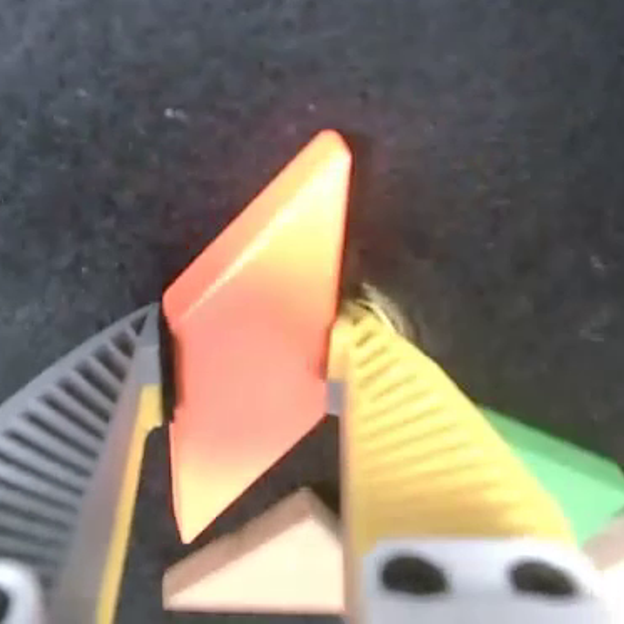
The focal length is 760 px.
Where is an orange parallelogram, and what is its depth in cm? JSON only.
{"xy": [251, 306], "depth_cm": 10.9}
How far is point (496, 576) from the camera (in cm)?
7.3
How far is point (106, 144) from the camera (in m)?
0.11
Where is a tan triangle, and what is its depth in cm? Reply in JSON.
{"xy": [281, 564], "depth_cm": 13.9}
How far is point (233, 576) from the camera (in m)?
0.14
